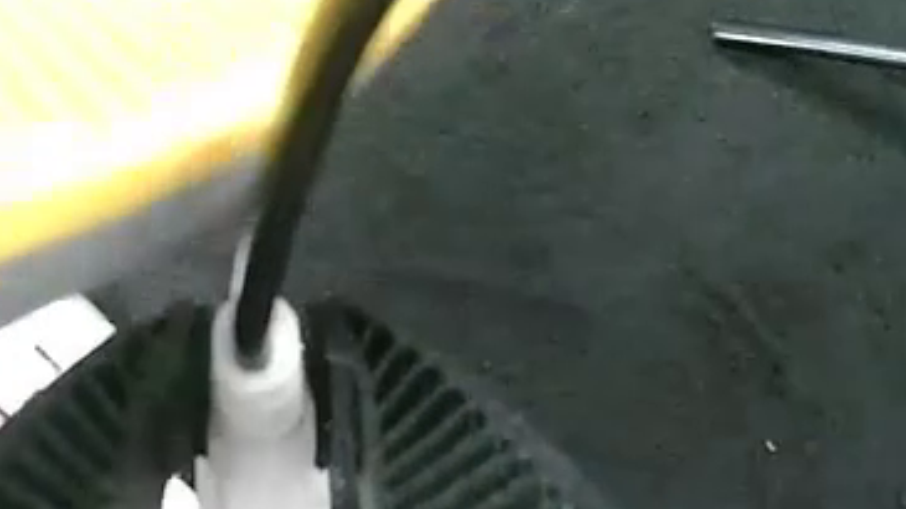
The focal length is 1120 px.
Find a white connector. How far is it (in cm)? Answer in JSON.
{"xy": [264, 492], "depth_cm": 12.7}
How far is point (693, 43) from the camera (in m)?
0.21
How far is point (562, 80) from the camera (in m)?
0.21
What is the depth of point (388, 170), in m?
0.21
